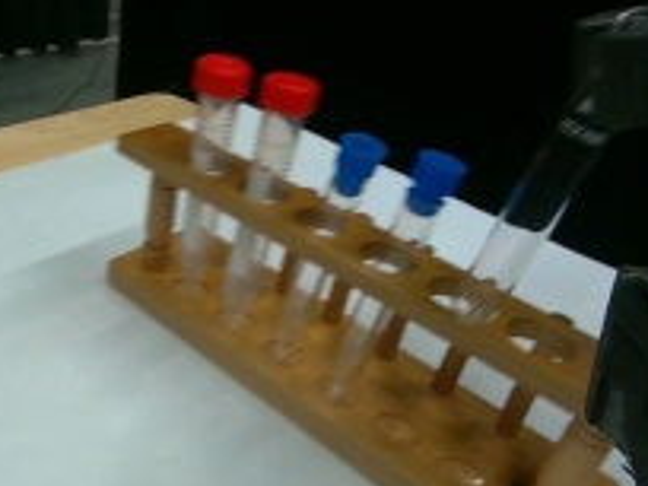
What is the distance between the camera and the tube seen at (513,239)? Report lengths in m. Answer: Approximately 0.231 m
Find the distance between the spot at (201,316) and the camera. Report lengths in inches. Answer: Approximately 12.7 in
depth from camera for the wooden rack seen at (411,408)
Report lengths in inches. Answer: Approximately 12.0 in
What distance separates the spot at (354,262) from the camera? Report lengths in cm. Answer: Approximately 25.9 cm
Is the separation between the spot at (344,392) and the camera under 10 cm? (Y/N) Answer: N
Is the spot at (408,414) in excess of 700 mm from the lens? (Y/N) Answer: N
